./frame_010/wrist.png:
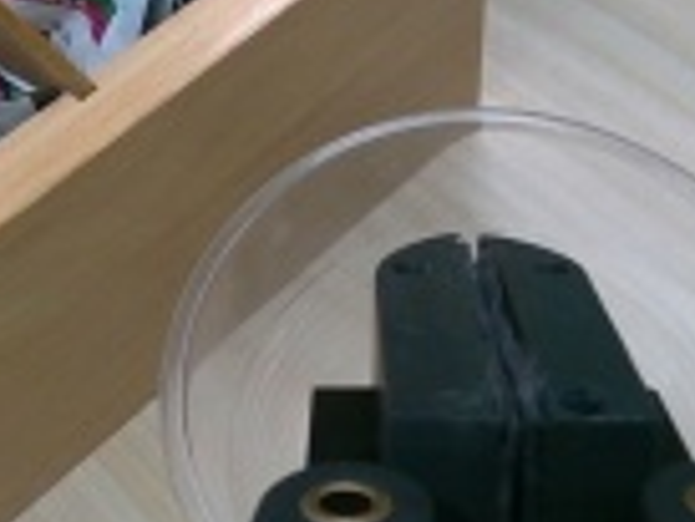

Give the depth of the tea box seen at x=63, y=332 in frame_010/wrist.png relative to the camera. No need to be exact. roughly 183 mm
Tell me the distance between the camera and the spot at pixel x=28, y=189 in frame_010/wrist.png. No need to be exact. roughly 158 mm
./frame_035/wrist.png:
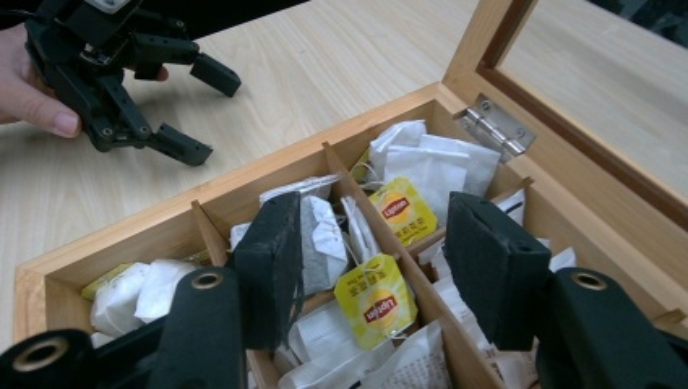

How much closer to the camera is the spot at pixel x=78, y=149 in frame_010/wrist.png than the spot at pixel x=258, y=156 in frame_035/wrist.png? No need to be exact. 121 mm
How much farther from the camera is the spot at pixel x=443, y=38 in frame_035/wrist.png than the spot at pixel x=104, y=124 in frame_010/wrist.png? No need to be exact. 196 mm
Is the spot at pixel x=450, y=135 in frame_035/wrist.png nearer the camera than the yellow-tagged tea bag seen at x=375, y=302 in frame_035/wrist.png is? no
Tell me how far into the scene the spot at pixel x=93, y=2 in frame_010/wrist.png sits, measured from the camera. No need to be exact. roughly 187 mm
